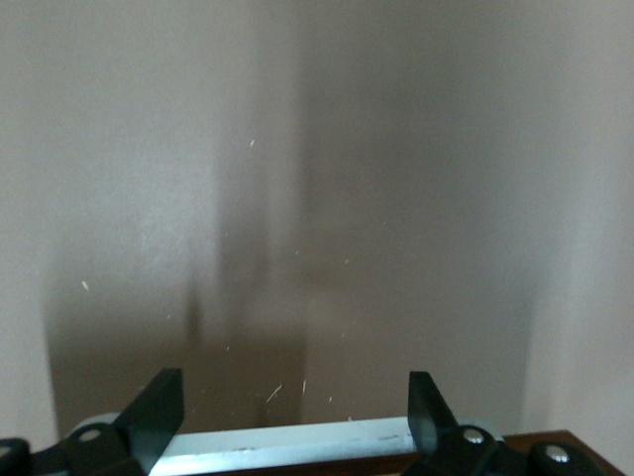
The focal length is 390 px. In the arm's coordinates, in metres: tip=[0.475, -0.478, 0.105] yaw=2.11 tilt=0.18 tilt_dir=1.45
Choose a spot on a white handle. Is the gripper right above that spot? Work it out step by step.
White handle: pixel (296, 444)
Going straight down, the gripper lands at: (283, 299)
Error right in the image ≈ -0.001 m
Error up in the image ≈ -0.006 m
Image right, in the arm's axes = (cos(yaw), sin(yaw)) = (cos(2.11), sin(2.11)) = (-0.513, 0.858)
Image up, in the arm's axes = (-sin(yaw), cos(yaw)) = (-0.858, -0.513)
Move = error right * image right + error up * image up = -0.001 * (-0.513, 0.858) + (-0.006) * (-0.858, -0.513) = (0.006, 0.002) m
Target = tip + move = (0.475, -0.478) + (0.006, 0.002) = (0.481, -0.476) m
Length of the move = sqrt(0.006^2 + 0.002^2) = 0.006 m
Lined up (within 0.02 m)? 0.006 < 0.02, so yes
